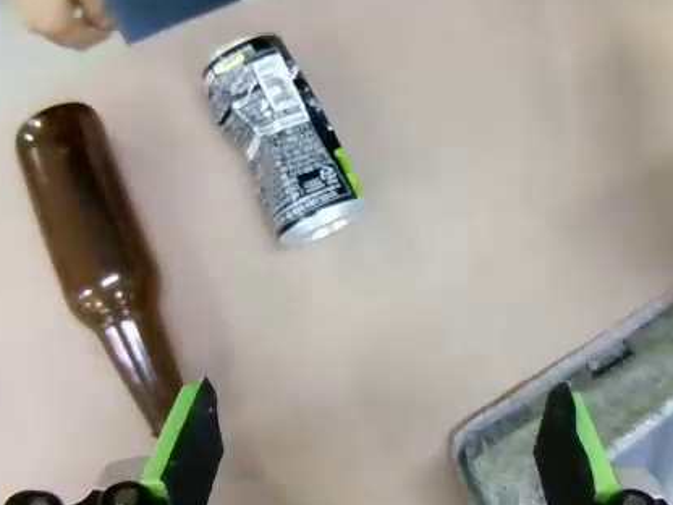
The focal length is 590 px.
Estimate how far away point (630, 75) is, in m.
0.38
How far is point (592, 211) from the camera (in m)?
0.36
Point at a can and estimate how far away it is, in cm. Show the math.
Pixel: (267, 109)
Opposite edges: (246, 156), (325, 115)
Size in pixels = √((325 − 246)² + (156 − 115)²) = 89 px
True size ≈ 4.8 cm
Depth = focal length × true size / size in pixels = 590 × 4.8 / 89 = 31.8 cm
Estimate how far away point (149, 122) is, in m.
0.35
